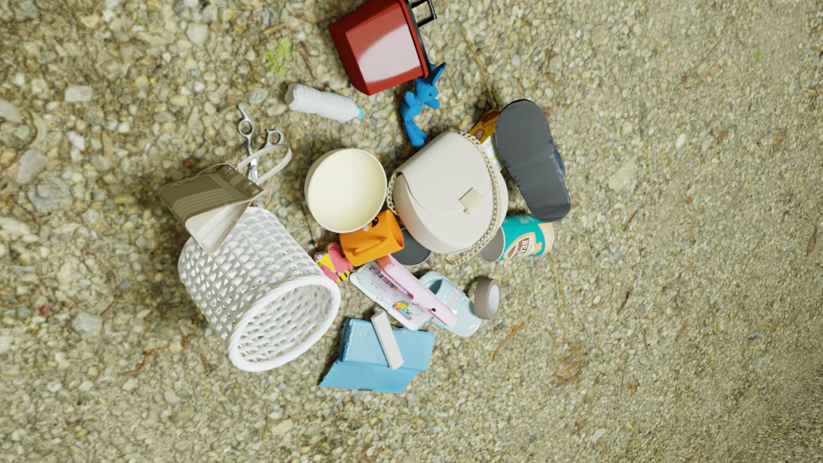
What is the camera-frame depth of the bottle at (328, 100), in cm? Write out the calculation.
Opposite edges: (285, 93), (363, 114)
True span across the view ≈ 13.6 cm
Apparent span = √((363 - 285)² + (114 - 93)²) = 81 px
Focal length ≈ 590 px
Distance = focal length × true span / apparent span = 590 × 13.6 / 81 = 99.1 cm
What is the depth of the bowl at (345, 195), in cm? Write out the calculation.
Opposite edges: (345, 148), (345, 232)
True span across the view ≈ 14.9 cm
Apparent span = 232 - 148 = 84 px
Distance = focal length × true span / apparent span = 590 × 14.9 / 84 = 104.7 cm
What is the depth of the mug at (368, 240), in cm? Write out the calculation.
Opposite edges: (341, 249), (400, 226)
True span across the view ≈ 11.4 cm
Apparent span = √((400 - 341)² + (249 - 226)²) = 63 px
Distance = focal length × true span / apparent span = 590 × 11.4 / 63 = 106.8 cm
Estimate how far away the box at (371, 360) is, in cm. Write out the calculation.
Opposite edges: (338, 351), (427, 368)
True span across the view ≈ 19.2 cm
Apparent span = √((427 - 338)² + (368 - 351)²) = 91 px
Distance = focal length × true span / apparent span = 590 × 19.2 / 91 = 124.5 cm
